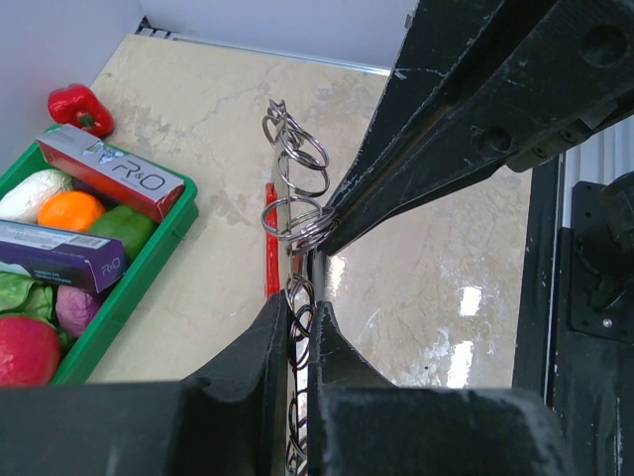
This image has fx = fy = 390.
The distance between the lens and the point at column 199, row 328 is 460 millimeters.
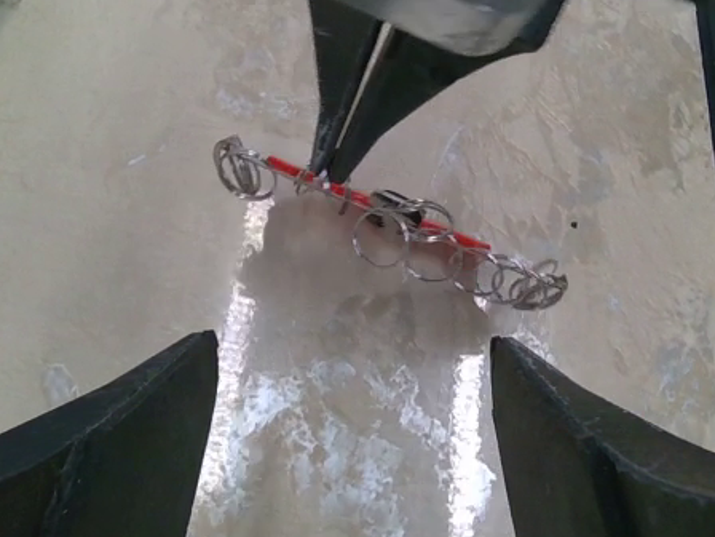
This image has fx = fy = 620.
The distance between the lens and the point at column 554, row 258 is 326 millimeters.
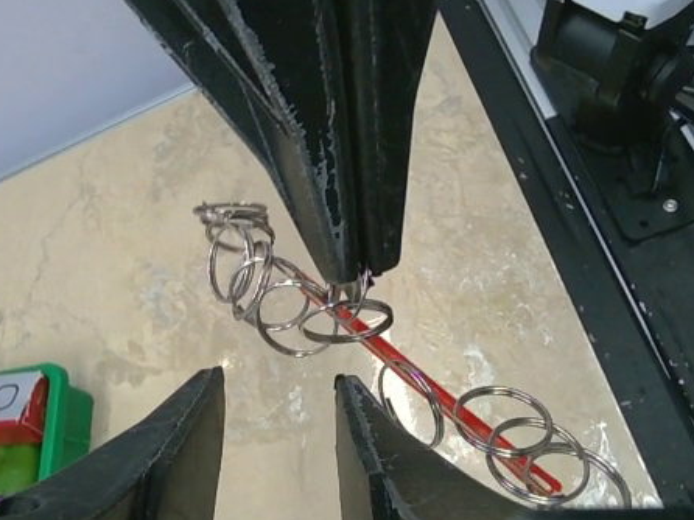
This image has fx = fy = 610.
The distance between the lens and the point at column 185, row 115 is 655 millimeters.
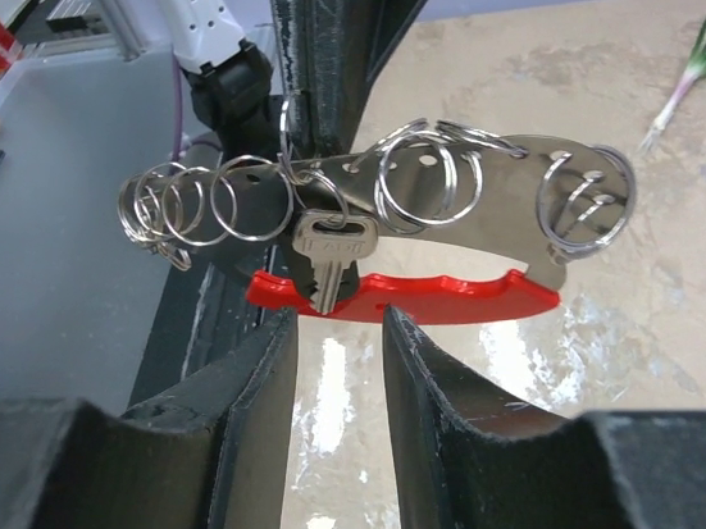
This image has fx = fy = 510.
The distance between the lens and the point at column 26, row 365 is 508 millimeters.
